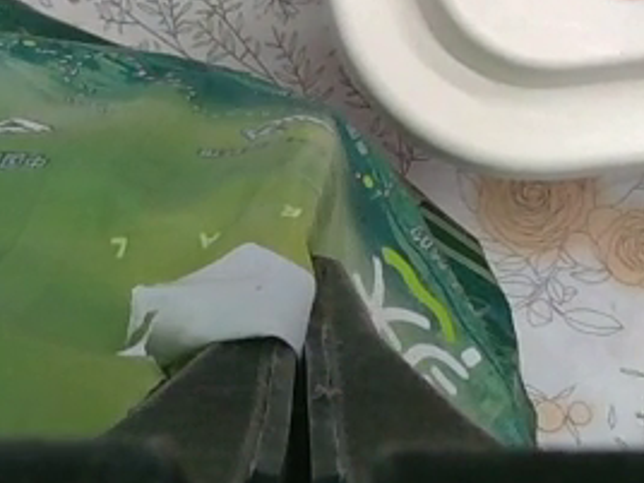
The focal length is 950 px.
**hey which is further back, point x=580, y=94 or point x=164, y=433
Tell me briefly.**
It would be point x=580, y=94.

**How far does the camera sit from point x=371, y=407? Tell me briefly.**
About 3.5 inches from the camera.

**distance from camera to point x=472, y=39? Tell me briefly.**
The camera is 8.3 inches from point x=472, y=39.

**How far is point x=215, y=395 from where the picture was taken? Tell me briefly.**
3.6 inches from the camera.

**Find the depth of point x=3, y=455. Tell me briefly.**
1.4 inches.

